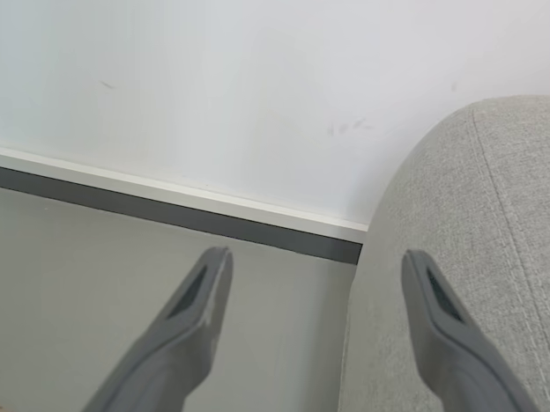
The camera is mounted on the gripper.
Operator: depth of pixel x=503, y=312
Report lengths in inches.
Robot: approximately 6.0 in
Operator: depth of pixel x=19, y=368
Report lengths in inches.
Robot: approximately 17.3 in
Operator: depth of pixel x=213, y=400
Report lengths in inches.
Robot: approximately 17.1 in
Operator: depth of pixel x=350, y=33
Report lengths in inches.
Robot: approximately 17.2 in
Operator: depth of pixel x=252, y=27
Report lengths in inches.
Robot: approximately 18.0 in
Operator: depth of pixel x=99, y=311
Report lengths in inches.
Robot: approximately 19.8 in
